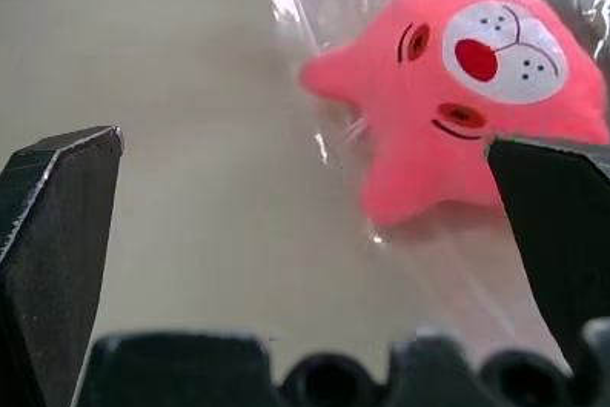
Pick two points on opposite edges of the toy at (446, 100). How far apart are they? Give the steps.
True size: about 7.4 cm
Edges: (370, 145), (568, 30)
Size in the image = sqrt((568 - 370)^2 + (145 - 30)^2) = 229 px
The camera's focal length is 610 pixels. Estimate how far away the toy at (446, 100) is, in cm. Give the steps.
Distance from the camera = focal length * true size / size in the image = 610 * 7.4 / 229 = 19.7 cm
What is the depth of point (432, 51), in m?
0.19
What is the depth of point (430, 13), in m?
0.20
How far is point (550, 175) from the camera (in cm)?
8.3
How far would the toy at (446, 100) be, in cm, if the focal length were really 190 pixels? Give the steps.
Distance from the camera = focal length * true size / size in the image = 190 * 7.4 / 229 = 6.1 cm
